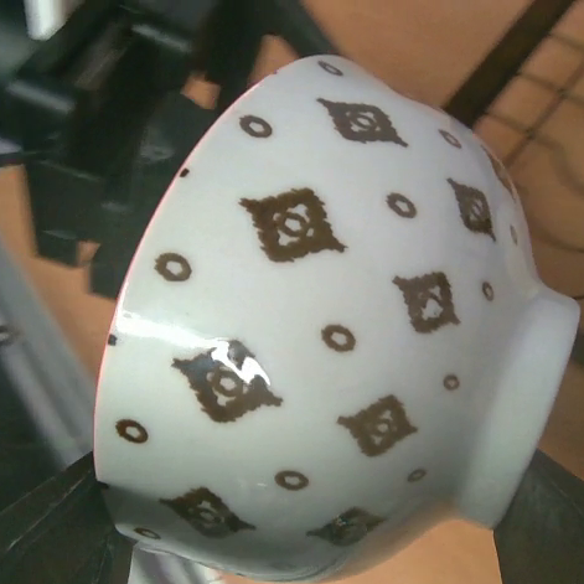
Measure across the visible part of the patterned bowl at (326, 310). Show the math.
True span ≈ 6.6 cm
Edges: (132, 261), (547, 416)
Apparent span = √((547 - 132)² + (416 - 261)²) = 443 px
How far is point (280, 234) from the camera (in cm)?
6.5
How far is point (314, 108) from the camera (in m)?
0.074
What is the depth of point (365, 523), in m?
0.073
